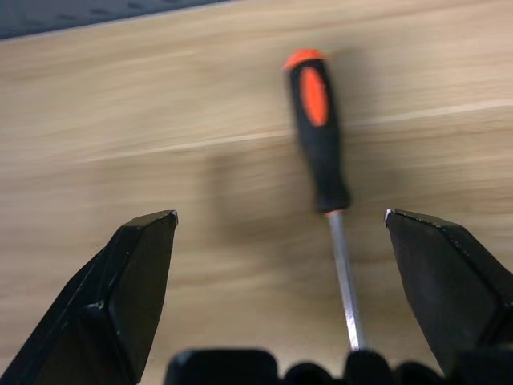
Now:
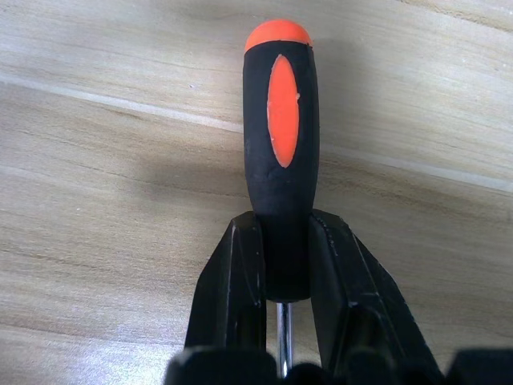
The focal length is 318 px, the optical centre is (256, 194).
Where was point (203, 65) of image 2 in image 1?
[220, 110]
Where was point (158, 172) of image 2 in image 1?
[210, 179]
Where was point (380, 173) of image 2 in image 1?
[352, 134]
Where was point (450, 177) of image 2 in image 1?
[404, 119]
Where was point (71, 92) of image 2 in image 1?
[151, 152]
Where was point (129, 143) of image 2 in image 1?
[189, 169]
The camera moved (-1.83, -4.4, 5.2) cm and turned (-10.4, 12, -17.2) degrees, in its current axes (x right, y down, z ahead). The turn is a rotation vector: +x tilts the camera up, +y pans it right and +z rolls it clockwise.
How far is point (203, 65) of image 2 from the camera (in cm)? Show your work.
Match in image 1: (220, 110)
Lens distortion: small
With the camera's turn undone = (220, 110) rotated by (10.4, -12, 17.2) degrees = (185, 22)
Shift in y = 22 - 65 = -43 px
Pixels from centre = 22 - 194 = -172 px
Depth = (focal length * move down - pixels from centre * move ahead) / shift = (318 * (-4.4) - (-172) * 5.2) / (-43) = (-1399.2 - (-894.4)) / (-43) = -504.8 / (-43) = 11.7 cm
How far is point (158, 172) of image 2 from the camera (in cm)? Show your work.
Match in image 1: (210, 179)
Lens distortion: small
With the camera's turn undone = (210, 179) rotated by (10.4, -12, 17.2) degrees = (153, 94)
Shift in y = 94 - 172 = -78 px
Pixels from centre = 94 - 194 = -100 px
Depth = (focal length * move down - pixels from centre * move ahead) / shift = (318 * (-4.4) - (-100) * 5.2) / (-78) = (-1399.2 - (-520)) / (-78) = -879.2 / (-78) = 11.3 cm
